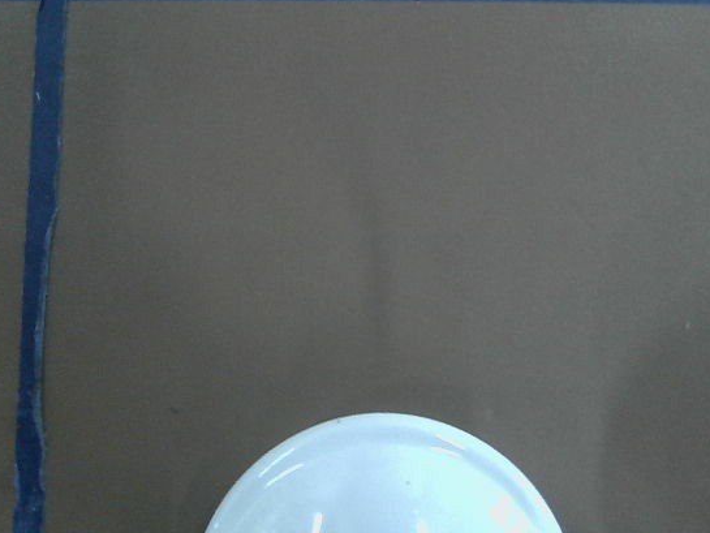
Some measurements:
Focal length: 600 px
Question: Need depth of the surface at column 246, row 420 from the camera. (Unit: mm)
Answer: 182 mm

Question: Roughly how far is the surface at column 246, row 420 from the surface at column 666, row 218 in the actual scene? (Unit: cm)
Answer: 14.2 cm

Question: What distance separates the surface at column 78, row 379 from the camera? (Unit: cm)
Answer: 18.4 cm

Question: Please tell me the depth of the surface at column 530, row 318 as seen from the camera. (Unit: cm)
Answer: 18.3 cm

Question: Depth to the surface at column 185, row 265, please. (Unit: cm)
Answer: 18.6 cm

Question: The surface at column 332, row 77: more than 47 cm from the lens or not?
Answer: Nope

